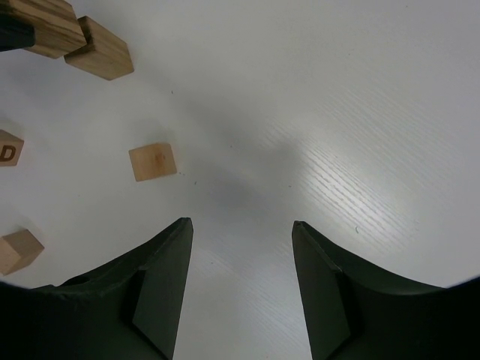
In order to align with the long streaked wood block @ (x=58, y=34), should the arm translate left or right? Left.
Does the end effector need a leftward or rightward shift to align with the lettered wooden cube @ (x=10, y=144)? Left.
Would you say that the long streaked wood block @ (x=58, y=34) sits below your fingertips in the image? No.
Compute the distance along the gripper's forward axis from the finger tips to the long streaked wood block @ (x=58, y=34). About 12.3 cm.
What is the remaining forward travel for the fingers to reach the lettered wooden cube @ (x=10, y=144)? About 14.5 cm.
